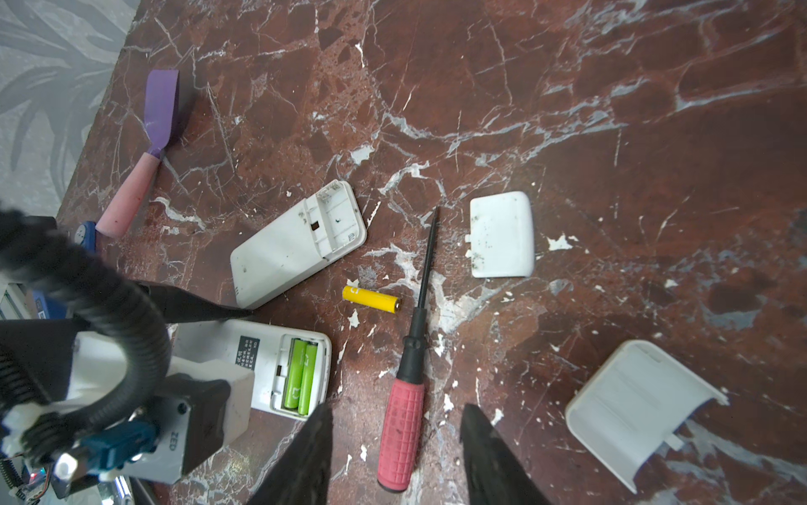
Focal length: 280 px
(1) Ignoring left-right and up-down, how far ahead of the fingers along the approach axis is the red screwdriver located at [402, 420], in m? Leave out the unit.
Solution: 0.045
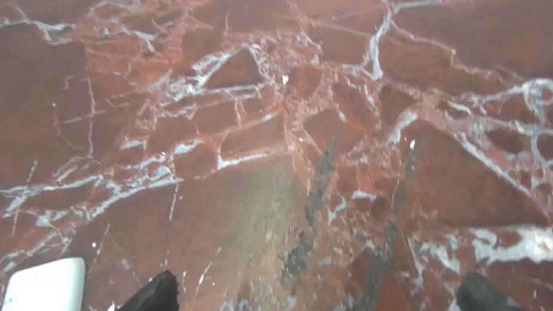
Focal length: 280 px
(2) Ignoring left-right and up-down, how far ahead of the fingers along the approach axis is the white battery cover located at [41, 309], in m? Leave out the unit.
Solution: 0.027
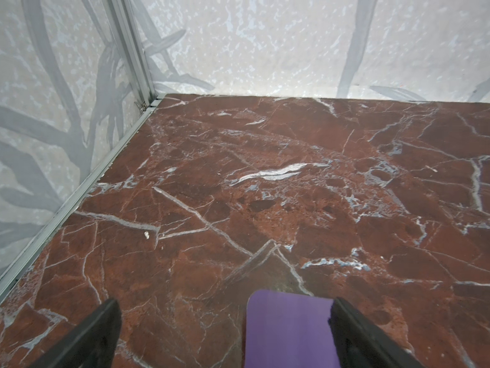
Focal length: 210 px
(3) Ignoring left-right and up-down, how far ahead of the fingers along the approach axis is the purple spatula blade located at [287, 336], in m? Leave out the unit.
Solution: 0.017
